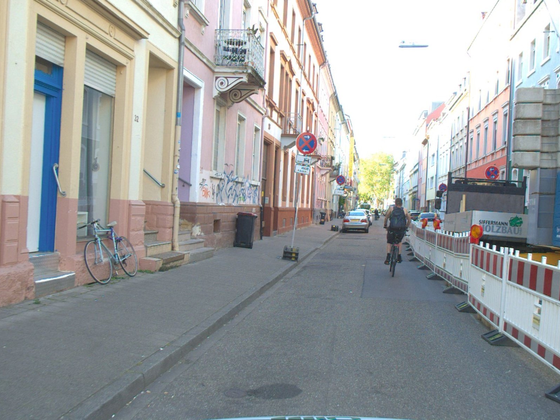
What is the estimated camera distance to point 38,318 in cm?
604

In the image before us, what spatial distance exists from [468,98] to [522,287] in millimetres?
44018

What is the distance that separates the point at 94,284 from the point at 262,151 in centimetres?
1380

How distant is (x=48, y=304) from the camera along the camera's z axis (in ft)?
21.8

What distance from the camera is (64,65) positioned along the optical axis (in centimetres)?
798

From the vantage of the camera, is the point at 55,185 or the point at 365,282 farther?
the point at 365,282

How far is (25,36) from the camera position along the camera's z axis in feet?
22.3

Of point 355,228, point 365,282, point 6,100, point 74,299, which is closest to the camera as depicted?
point 6,100

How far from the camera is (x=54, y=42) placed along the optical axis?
7.78m

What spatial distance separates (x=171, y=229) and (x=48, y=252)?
4184mm

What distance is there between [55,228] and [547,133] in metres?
8.84

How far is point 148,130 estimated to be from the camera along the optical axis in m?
11.9

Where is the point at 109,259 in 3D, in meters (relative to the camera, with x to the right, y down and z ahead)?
(-2.70, 0.75, 9.00)

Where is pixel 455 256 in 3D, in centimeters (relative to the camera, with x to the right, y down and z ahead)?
(349, 89, 1124)

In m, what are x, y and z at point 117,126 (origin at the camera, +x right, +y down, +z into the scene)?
(-2.78, -1.36, 9.67)

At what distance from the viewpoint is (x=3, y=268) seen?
641 cm

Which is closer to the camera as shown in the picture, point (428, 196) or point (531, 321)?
point (531, 321)

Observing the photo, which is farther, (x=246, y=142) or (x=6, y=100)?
(x=246, y=142)

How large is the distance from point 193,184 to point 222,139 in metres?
2.71

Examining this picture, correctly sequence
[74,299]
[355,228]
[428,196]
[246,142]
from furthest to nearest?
[428,196]
[355,228]
[246,142]
[74,299]

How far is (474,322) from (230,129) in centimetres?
1065

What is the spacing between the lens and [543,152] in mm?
10705

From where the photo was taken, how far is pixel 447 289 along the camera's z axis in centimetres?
1082
